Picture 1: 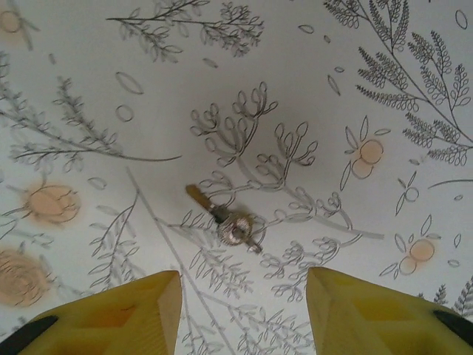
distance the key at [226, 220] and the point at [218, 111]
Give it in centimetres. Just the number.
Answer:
4.6
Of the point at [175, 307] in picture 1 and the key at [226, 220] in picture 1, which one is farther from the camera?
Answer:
key at [226, 220] in picture 1
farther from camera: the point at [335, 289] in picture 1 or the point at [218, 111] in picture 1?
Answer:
point at [218, 111] in picture 1
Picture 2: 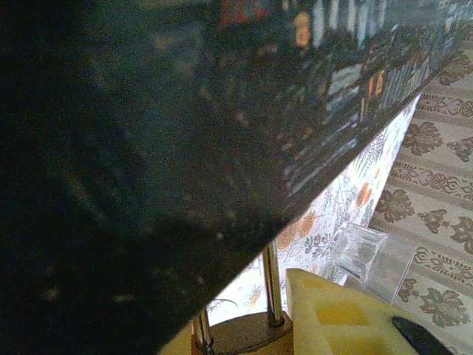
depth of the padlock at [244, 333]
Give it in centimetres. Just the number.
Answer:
7.6
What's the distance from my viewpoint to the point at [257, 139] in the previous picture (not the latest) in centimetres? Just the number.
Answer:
11.8
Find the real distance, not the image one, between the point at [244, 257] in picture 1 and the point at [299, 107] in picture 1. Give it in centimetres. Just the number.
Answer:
6.9
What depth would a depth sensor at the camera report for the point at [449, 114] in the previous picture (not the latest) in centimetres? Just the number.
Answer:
12.3
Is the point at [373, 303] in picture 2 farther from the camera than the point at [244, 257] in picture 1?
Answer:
No
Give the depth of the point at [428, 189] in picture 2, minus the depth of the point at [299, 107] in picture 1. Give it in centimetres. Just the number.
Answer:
42.2
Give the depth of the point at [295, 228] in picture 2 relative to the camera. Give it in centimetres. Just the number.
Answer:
27.3
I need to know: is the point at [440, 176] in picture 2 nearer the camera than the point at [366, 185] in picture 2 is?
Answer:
No
